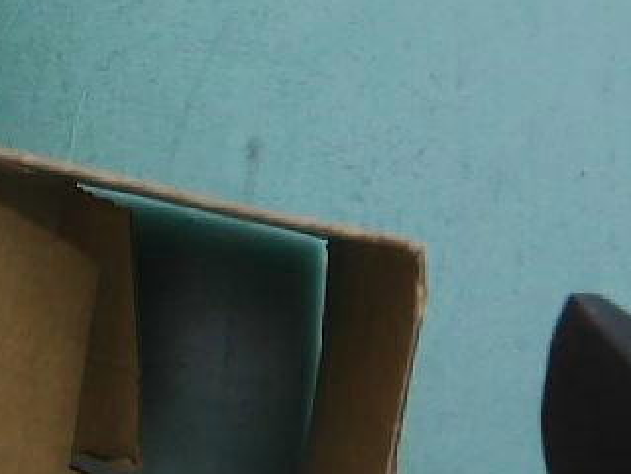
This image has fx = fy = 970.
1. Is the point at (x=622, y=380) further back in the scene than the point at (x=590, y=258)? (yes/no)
no
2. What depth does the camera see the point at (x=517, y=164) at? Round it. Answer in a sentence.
Along the camera's viewing axis, the point at (x=517, y=164) is 40 cm out.
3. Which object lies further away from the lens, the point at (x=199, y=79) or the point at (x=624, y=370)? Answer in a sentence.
Of the point at (x=199, y=79) and the point at (x=624, y=370), the camera is farther from the point at (x=199, y=79).
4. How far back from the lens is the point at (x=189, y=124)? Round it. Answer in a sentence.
From the look of it, the point at (x=189, y=124) is 39 cm from the camera.
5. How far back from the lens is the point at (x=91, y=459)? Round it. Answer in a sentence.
Along the camera's viewing axis, the point at (x=91, y=459) is 36 cm out.
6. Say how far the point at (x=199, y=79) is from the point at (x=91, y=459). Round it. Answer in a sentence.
A string stretched from the point at (x=199, y=79) to the point at (x=91, y=459) would measure 15 cm.
